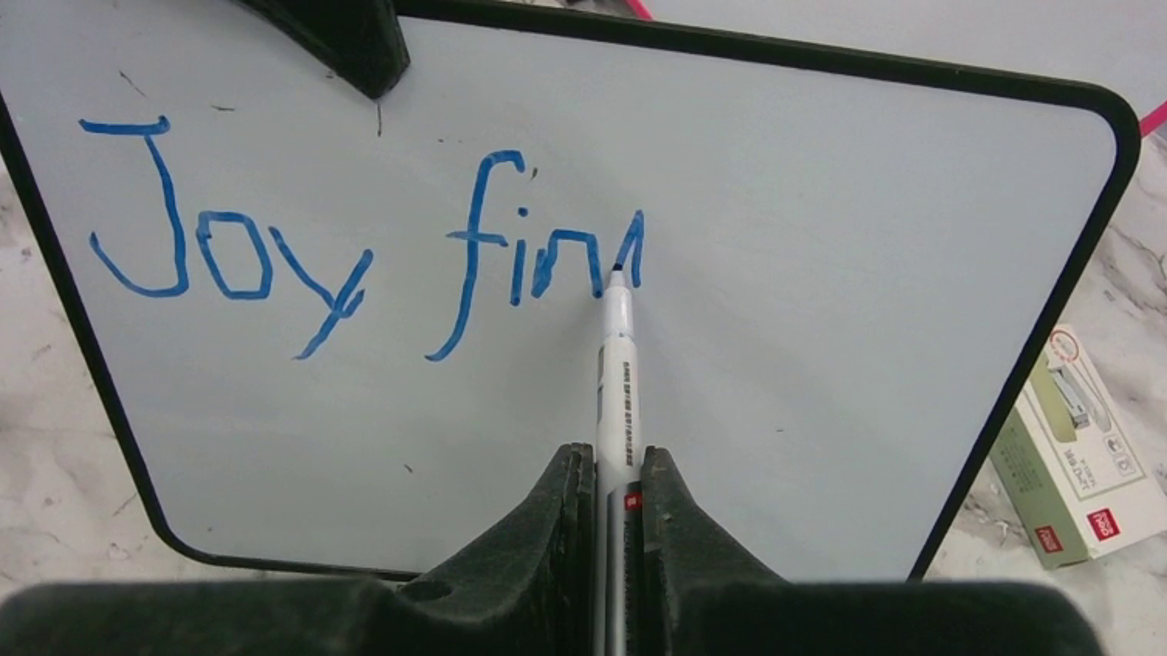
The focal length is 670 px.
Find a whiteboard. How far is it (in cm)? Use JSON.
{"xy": [853, 201], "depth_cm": 18.2}
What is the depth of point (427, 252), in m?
0.190
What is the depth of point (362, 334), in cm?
20.5
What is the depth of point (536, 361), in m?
0.210
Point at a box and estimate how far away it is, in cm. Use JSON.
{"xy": [1082, 486], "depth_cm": 31.1}
